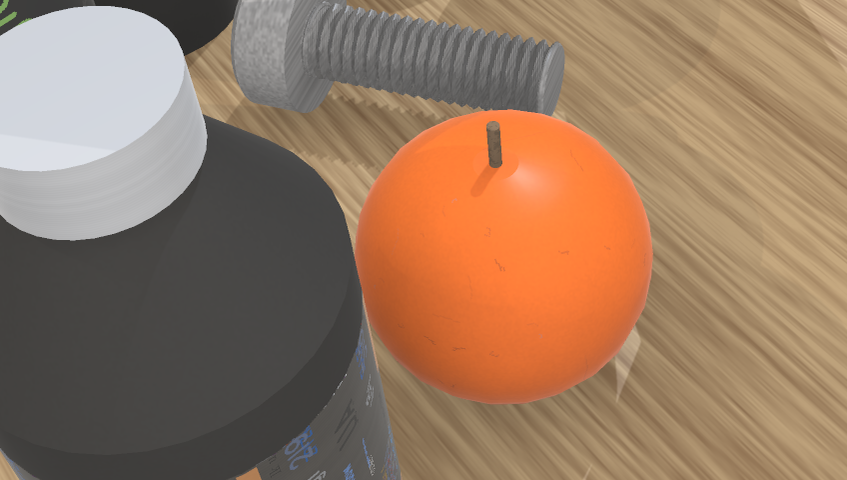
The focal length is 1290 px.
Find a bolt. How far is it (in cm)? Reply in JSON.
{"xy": [386, 56], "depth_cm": 31.6}
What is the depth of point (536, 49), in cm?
30.6
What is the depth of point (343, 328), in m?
0.189
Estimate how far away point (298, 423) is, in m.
0.187
